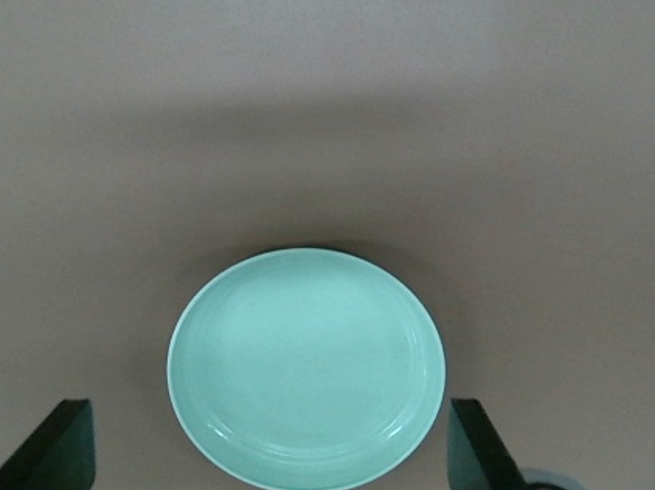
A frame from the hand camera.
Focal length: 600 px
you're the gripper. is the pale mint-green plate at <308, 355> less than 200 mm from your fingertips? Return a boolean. false
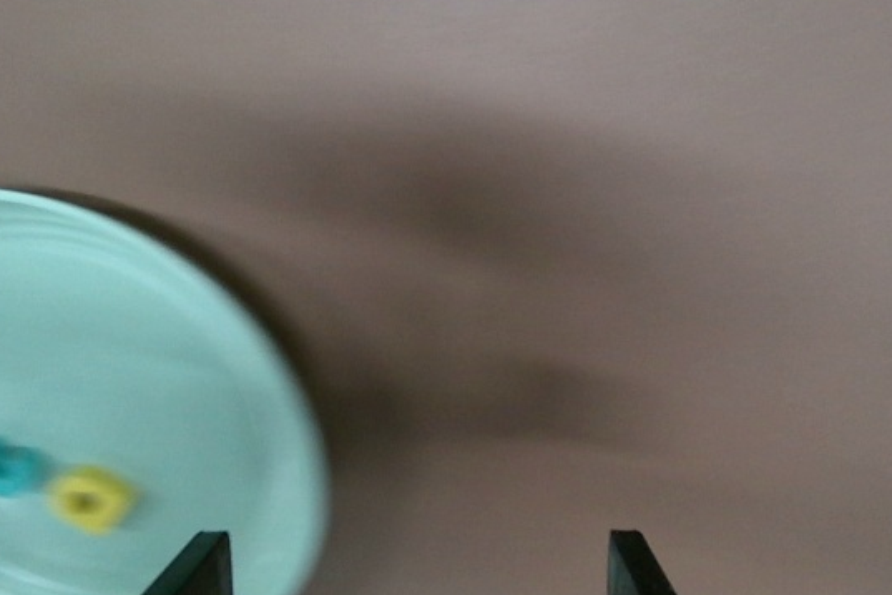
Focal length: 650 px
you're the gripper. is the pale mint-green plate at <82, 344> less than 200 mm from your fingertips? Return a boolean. true
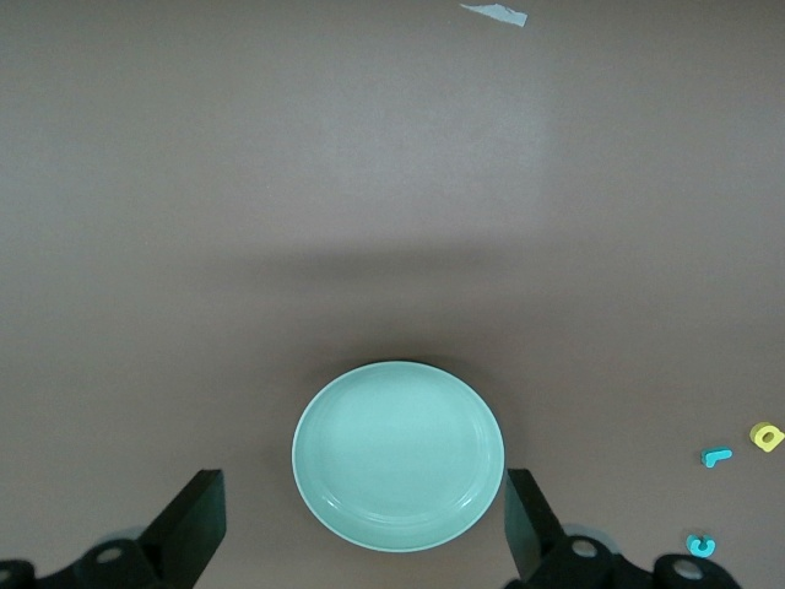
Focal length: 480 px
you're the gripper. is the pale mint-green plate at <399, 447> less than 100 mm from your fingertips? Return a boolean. false
